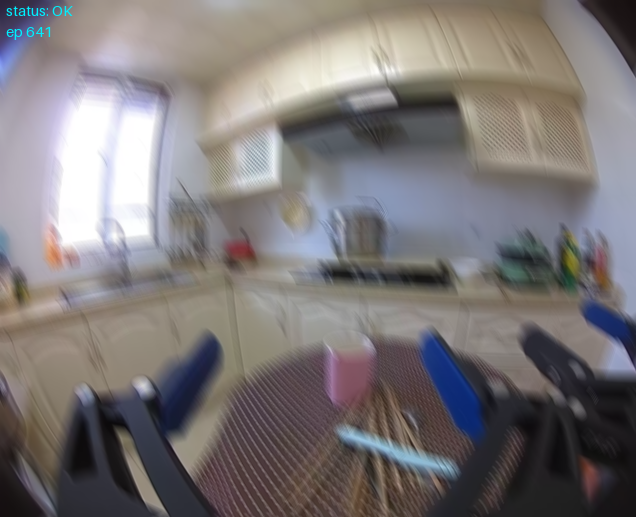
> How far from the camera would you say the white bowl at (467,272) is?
90 centimeters.
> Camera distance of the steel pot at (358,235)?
117 centimeters.
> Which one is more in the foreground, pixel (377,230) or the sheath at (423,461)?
The sheath at (423,461).
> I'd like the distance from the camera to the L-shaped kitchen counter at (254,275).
134 centimeters.
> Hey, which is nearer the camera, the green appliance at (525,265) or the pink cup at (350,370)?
The pink cup.
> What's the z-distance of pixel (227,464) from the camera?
24 centimeters.
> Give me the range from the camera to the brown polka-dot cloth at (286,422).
34 centimeters.
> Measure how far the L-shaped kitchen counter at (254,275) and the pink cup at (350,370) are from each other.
106 centimeters.
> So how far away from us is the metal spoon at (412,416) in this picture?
33 centimeters.
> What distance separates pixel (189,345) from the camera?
110 centimeters.
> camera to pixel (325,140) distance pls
125 centimeters.
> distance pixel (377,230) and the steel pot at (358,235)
10 centimeters.
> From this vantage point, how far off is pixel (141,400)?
6 centimeters.
